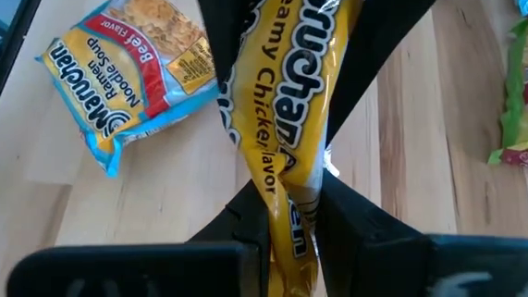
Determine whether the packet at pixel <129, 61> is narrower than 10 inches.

Yes

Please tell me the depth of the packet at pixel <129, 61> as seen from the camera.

8.6 inches

